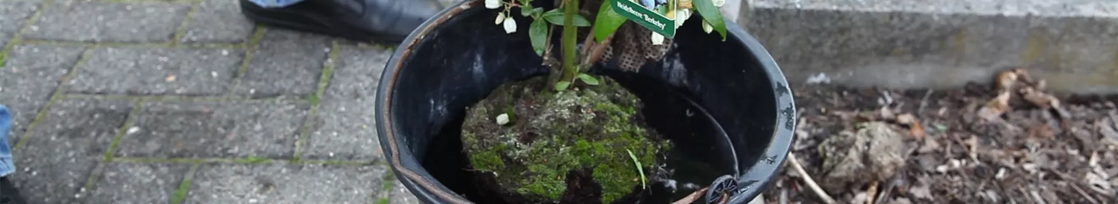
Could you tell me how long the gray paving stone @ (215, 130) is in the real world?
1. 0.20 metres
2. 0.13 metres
1
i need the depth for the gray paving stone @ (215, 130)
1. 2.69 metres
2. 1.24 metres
2
